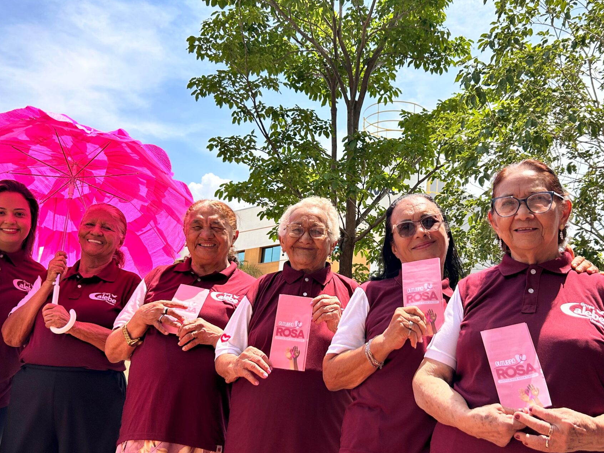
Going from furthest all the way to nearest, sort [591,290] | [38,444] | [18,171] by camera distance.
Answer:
[18,171]
[38,444]
[591,290]

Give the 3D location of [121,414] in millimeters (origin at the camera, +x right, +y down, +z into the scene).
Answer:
(-1101, 1148, 4001)

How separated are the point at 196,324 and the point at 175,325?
11 centimetres

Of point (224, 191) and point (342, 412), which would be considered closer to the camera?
point (342, 412)

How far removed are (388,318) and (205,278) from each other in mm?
1325

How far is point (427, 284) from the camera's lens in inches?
109

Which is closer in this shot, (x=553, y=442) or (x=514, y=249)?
(x=553, y=442)

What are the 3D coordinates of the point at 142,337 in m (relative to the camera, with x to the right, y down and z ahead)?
(-0.89, 0.62, 3.67)

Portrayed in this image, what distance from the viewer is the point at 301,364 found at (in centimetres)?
306

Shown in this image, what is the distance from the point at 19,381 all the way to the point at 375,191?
5.69 meters

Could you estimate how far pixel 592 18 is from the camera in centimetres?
710

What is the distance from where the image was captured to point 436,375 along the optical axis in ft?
8.33

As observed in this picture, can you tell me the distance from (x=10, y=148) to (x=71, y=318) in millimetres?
1426

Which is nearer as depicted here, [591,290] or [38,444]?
[591,290]

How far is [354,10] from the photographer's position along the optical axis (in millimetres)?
9036

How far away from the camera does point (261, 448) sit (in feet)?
10.2

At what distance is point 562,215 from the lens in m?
2.59

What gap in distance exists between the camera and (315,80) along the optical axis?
9.74 m

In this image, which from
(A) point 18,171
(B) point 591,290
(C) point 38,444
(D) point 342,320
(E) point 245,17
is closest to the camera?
(B) point 591,290

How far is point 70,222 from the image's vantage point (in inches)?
195

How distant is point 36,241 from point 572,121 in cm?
573

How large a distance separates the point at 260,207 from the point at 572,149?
444 cm

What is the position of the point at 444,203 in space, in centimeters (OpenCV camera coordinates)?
(194, -31, 872)
